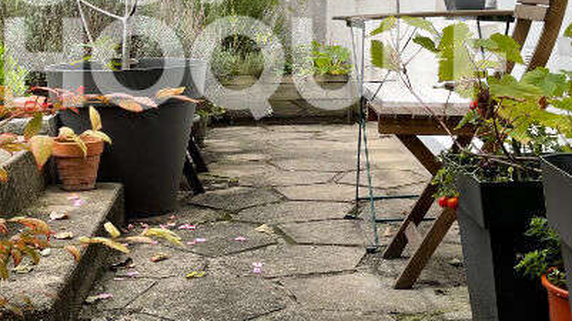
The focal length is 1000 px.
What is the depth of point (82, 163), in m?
4.11
